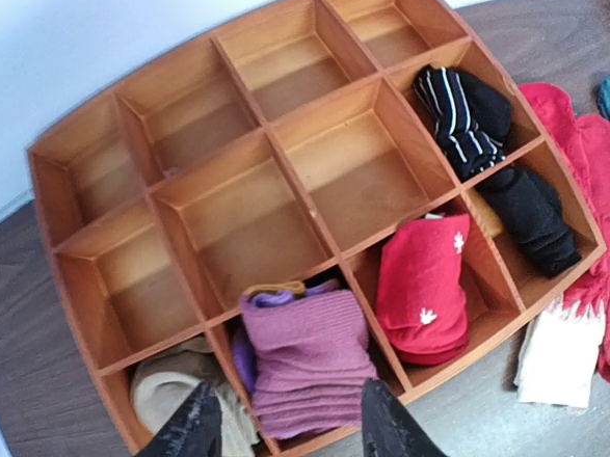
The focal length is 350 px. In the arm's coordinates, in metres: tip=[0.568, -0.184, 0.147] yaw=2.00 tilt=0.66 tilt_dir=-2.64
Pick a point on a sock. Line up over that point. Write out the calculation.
Sock: pixel (539, 231)
Going straight down, the gripper lands at: (301, 354)
Gap right in the image ≈ 0.157 m
Gap up in the image ≈ 0.062 m
Image right, in the arm's axes = (cos(yaw), sin(yaw)) = (cos(2.00), sin(2.00)) = (-0.416, 0.909)
Image up, in the arm's axes = (-sin(yaw), cos(yaw)) = (-0.909, -0.416)
Move = gap right × image right + gap up × image up = 0.157 × (-0.416, 0.909) + 0.062 × (-0.909, -0.416) = (-0.122, 0.117) m
Target = tip + move = (0.568, -0.184) + (-0.122, 0.117) = (0.446, -0.067) m
Distance to move = √((-0.122)² + 0.117²) = 0.169 m
Already lined up (within 0.02 m)? 0.169 ≥ 0.02, so no
